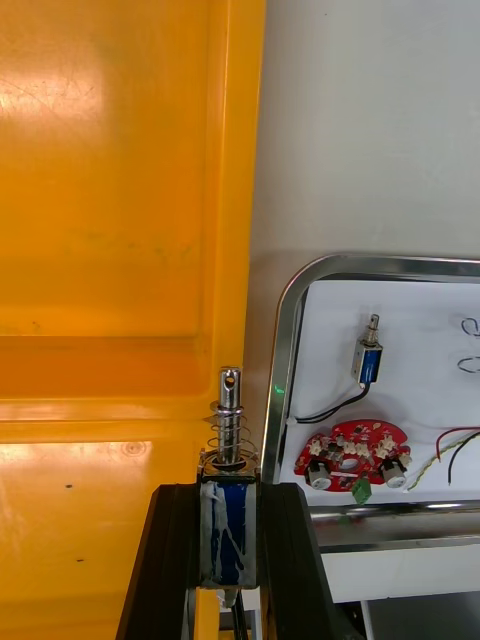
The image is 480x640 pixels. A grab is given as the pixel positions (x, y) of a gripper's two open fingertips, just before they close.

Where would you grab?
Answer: [[339, 357], [387, 356]]

